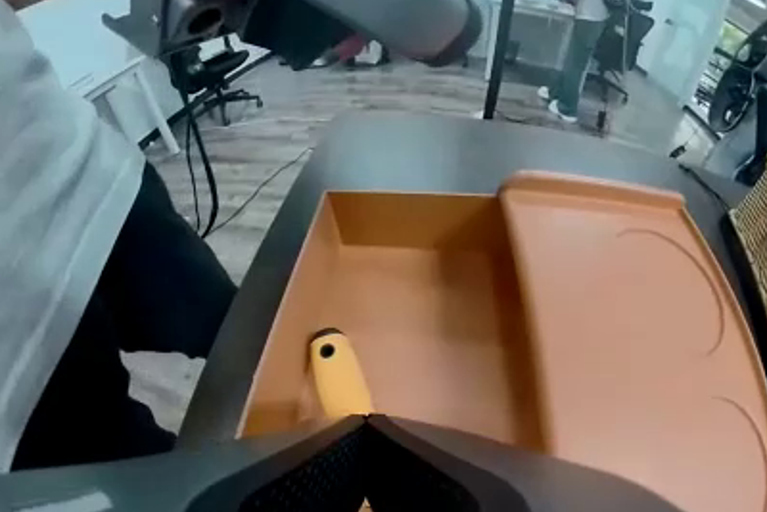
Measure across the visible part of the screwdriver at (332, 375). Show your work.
True size ≈ 3.1 cm
Opposite edges: (310, 383), (361, 366)
Size in the image = √((361 - 310)² + (383 - 366)²) = 54 px
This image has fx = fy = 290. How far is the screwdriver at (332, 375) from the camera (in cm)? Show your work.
Distance from the camera = focal length · true size / size in the image = 290 · 3.1 / 54 = 16.6 cm
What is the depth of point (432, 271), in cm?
21.2
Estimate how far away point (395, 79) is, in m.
2.30
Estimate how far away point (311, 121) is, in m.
1.89
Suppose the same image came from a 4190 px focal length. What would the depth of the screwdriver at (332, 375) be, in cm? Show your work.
Distance from the camera = focal length · true size / size in the image = 4190 · 3.1 / 54 = 240.5 cm
